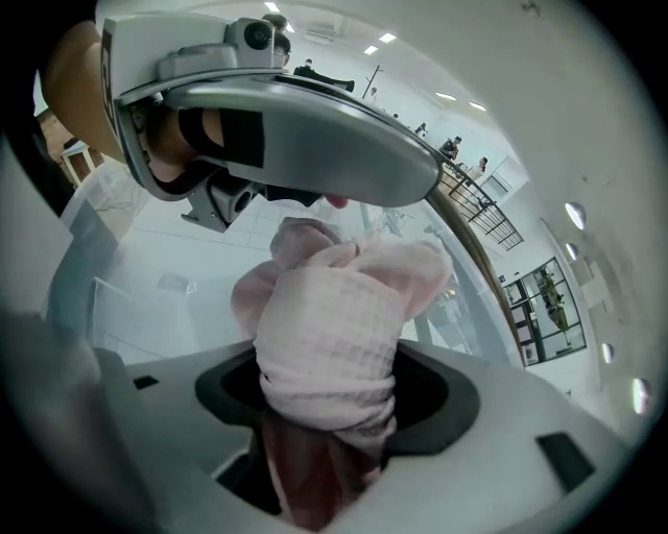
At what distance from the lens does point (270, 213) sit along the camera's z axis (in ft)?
1.537

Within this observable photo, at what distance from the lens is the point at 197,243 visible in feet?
1.110

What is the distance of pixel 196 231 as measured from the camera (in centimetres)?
35.2

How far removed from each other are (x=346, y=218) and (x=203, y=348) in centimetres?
56.3

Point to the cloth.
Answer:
(334,322)

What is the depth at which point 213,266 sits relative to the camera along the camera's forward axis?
0.329m

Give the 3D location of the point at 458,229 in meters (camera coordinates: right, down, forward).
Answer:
(0.301, -0.081, 0.318)

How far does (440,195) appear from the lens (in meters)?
0.397

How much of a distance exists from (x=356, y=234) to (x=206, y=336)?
517mm

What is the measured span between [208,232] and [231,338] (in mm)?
293

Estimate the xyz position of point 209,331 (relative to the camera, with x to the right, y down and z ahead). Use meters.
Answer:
(-0.261, 0.142, 0.262)

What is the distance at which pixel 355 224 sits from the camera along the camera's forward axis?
0.574 m

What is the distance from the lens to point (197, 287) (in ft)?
0.961

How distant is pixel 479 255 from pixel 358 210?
1.503 ft

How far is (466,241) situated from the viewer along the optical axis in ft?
0.973
